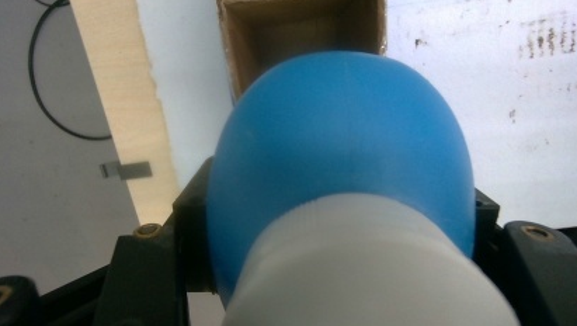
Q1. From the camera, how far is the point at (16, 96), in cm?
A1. Roughly 103.6 cm from the viewpoint.

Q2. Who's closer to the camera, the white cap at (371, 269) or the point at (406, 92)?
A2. That's the white cap at (371, 269).

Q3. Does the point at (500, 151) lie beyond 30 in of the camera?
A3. No.

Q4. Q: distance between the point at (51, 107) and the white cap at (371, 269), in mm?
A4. Close to 1310 mm.

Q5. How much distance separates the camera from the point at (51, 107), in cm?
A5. It's 104.4 cm away.

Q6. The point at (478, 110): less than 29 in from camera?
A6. Yes.

